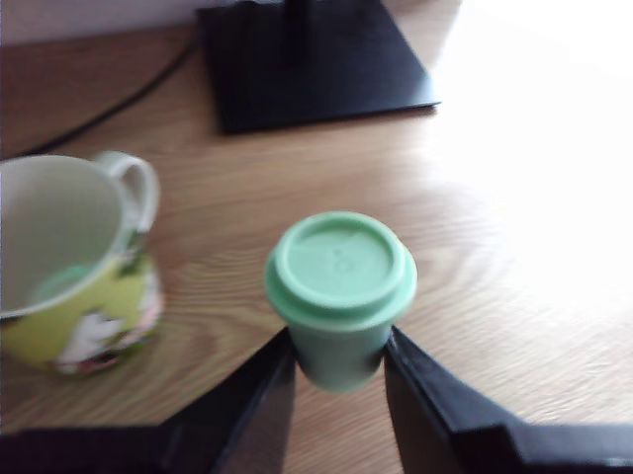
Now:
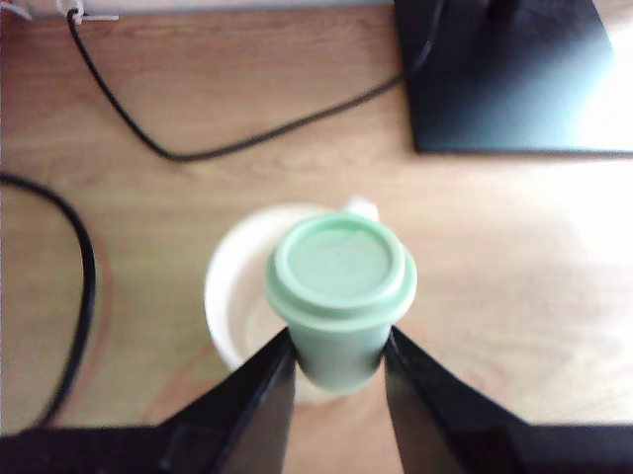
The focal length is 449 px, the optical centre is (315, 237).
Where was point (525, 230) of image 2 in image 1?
[335, 182]
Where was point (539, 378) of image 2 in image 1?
hidden
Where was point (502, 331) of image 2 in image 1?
hidden
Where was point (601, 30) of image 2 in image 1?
[388, 19]
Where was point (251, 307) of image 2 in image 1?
[30, 296]
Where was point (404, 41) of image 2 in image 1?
[207, 47]
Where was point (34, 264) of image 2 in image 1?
out of view
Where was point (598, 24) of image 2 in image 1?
[385, 15]
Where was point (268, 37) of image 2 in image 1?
[72, 59]
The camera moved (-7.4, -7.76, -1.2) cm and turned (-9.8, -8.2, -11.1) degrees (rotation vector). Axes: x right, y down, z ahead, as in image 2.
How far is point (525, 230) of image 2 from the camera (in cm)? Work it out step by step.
In image 1: (335, 182)
Lens distortion: small
With the camera's turn undone = (335, 182) rotated by (9.8, 8.2, 11.1) degrees = (421, 112)
Disparity in y = 112 - 230 = -118 px
Pixels from centre = 112 - 237 = -125 px
Depth = (focal length × move down - pixels from centre × move ahead) / disparity = (449 × (-7.76) - (-125) × (-1.2)) / (-118) = (-3484.24 - 150) / (-118) = -3634.24 / (-118) = 30.8 cm
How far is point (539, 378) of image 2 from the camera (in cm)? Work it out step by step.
In image 1: hidden, so can't triangulate
Estimated depth ≈ 26.1 cm
